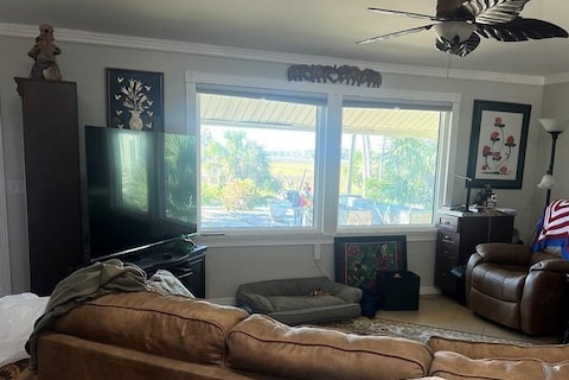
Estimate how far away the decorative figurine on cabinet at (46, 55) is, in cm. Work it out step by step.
Endpoints: (45, 24), (43, 79)
True size ≈ 39.2 cm
Apparent size = √((45 − 43)² + (79 − 24)²) = 55 px
Focal length ≈ 510 px
Distance = focal length × true size ÷ apparent size = 510 × 39.2 ÷ 55 = 363.5 cm
